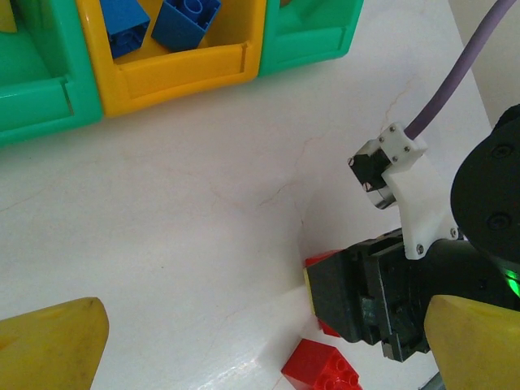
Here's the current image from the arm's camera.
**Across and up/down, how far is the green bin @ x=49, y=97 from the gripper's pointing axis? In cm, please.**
left 11.0 cm and up 4.7 cm

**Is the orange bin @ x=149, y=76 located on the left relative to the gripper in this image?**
yes

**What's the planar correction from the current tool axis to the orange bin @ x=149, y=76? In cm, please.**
left 6.9 cm and up 5.3 cm

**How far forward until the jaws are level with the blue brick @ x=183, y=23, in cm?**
17.0 cm

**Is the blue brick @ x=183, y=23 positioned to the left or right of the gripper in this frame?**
left

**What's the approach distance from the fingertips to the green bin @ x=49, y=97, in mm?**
97 mm

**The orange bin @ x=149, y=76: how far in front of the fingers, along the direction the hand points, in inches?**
5.2 in

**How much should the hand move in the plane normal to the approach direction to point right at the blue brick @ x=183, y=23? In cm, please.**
left 5.4 cm and up 8.3 cm

